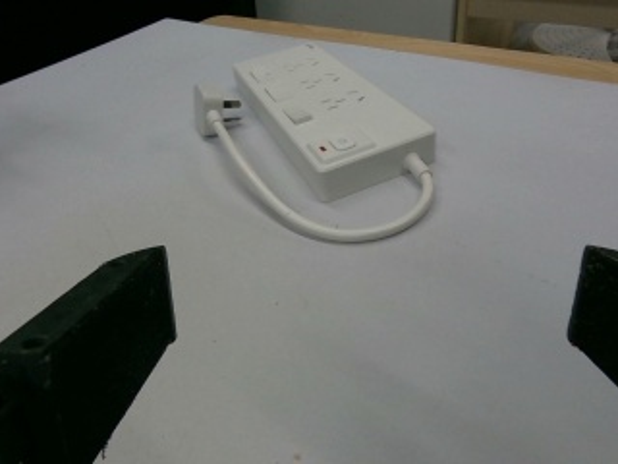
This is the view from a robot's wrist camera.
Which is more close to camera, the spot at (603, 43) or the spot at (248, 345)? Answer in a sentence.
In the comparison between the spot at (603, 43) and the spot at (248, 345), the closer to the camera is the spot at (248, 345).

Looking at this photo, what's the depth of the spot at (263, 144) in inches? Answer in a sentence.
The spot at (263, 144) is at a depth of 13.2 inches.

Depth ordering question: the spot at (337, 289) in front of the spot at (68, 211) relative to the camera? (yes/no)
Yes

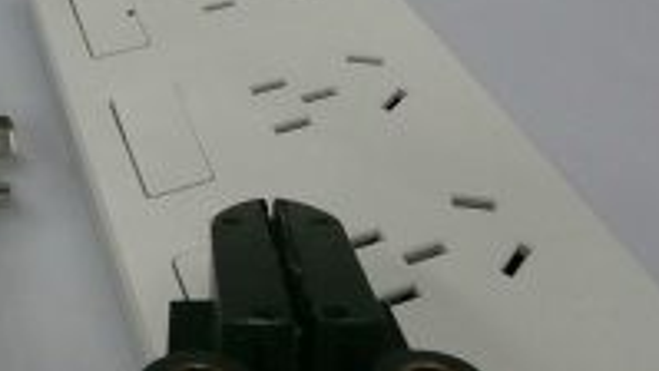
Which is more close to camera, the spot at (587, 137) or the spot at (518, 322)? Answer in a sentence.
In the comparison between the spot at (587, 137) and the spot at (518, 322), the closer to the camera is the spot at (518, 322).

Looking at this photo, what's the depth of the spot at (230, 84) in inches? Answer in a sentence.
The spot at (230, 84) is at a depth of 6.1 inches.

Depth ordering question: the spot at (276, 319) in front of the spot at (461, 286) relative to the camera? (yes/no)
Yes

